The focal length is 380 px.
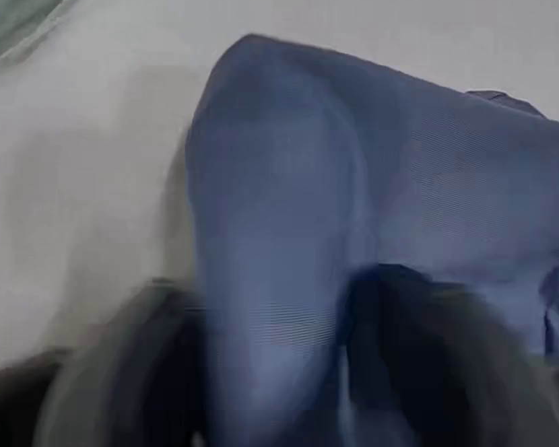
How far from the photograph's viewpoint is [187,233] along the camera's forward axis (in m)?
0.164

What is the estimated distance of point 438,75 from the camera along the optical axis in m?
0.201

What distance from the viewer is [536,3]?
223 millimetres

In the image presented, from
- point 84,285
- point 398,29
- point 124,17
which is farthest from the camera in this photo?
point 398,29

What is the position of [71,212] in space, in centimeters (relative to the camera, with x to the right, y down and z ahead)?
(-9.4, 0.0, 16.0)

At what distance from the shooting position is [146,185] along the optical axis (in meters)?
0.166

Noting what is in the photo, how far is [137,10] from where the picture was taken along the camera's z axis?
0.593 feet

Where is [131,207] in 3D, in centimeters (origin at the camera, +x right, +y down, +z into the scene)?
(-6.5, -0.4, 16.3)

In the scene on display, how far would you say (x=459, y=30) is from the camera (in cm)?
20.8

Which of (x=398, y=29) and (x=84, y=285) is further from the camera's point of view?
(x=398, y=29)

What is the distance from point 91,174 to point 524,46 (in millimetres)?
286

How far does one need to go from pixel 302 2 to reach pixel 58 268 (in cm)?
19.3

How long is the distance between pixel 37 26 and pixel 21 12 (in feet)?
0.041

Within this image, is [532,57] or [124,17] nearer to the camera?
[124,17]

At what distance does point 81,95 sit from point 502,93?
245 millimetres

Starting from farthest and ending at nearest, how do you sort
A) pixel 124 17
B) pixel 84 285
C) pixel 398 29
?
1. pixel 398 29
2. pixel 124 17
3. pixel 84 285

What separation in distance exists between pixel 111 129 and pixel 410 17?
18.8 cm

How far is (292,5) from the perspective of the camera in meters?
0.195

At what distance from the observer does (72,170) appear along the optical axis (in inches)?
6.40

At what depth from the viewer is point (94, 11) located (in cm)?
17.6

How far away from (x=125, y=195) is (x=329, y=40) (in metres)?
0.136

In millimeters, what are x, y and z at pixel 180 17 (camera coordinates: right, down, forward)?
(-57, -109, 184)

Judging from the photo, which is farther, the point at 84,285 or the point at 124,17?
the point at 124,17
